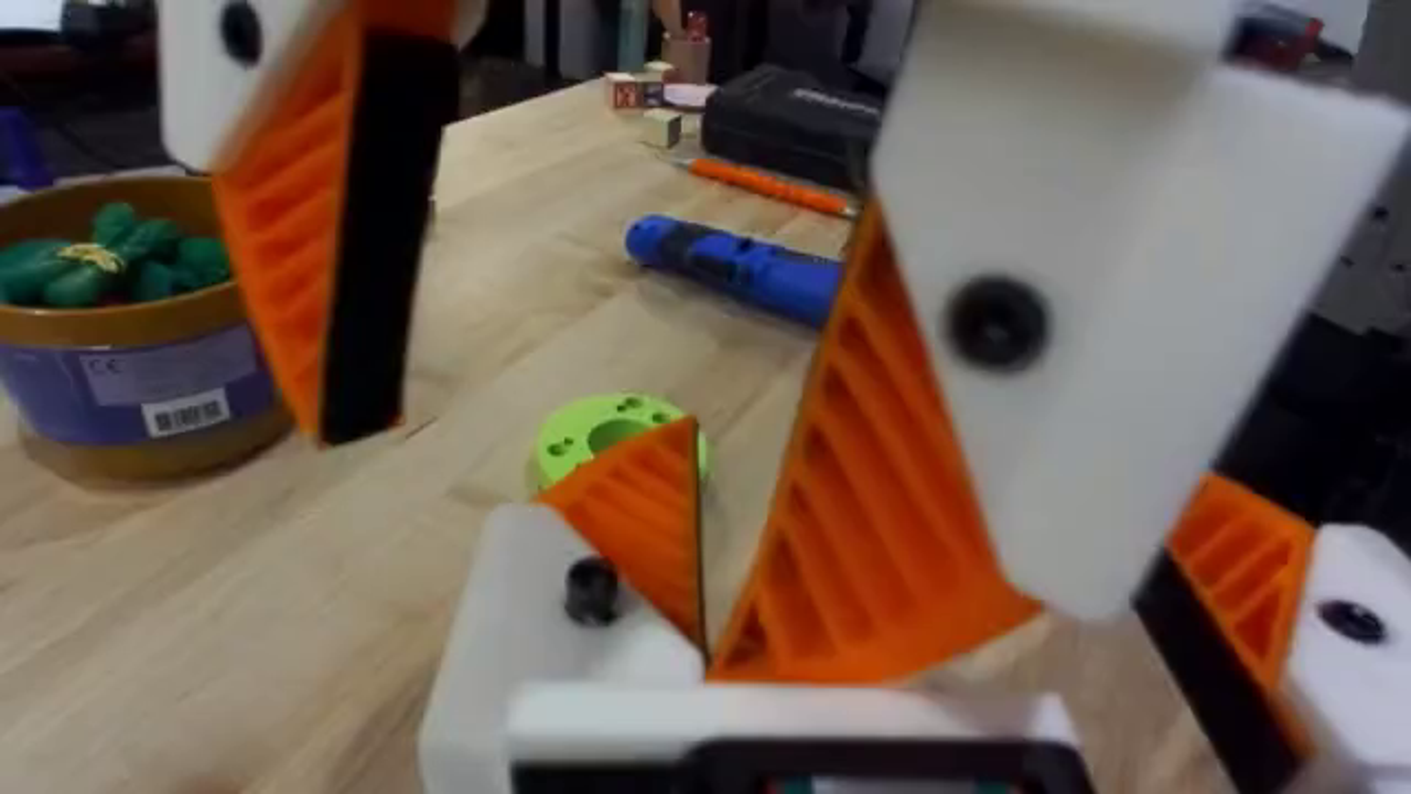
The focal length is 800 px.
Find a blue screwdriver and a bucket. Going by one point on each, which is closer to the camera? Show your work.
Blue screwdriver: pixel (739, 263), depth ≈ 56.1 cm
Bucket: pixel (133, 378), depth ≈ 33.1 cm
Depths: 33.1 < 56.1
Closer: bucket
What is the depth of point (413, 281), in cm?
17.7
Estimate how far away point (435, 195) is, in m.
0.667
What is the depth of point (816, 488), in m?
0.122
